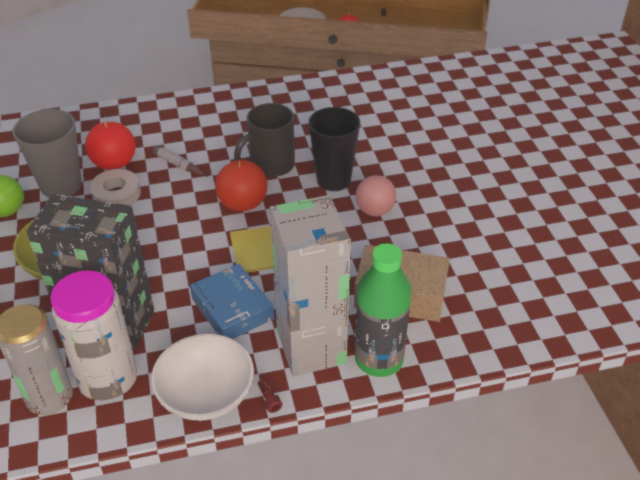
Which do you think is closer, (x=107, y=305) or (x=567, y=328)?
(x=107, y=305)

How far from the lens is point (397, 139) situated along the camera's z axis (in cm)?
127.5

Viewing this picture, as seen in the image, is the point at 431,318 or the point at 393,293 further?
the point at 431,318

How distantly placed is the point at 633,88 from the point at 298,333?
0.816 metres

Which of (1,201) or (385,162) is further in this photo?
(385,162)

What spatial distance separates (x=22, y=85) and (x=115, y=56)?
0.340 meters

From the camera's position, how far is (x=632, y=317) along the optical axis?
1013 millimetres

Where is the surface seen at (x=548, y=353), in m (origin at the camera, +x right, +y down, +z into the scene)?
(0.273, 0.136, 0.972)

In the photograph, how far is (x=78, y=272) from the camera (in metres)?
0.862

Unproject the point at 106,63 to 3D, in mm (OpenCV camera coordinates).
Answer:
(-758, -627, 2891)

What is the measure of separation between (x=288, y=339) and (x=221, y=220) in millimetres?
282

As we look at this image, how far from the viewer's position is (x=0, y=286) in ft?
3.452

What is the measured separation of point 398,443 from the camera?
5.845ft

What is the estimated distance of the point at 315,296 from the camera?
0.863 m

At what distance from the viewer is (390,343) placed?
90.6 cm

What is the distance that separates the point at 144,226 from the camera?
1133mm

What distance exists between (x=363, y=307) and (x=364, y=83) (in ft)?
2.009
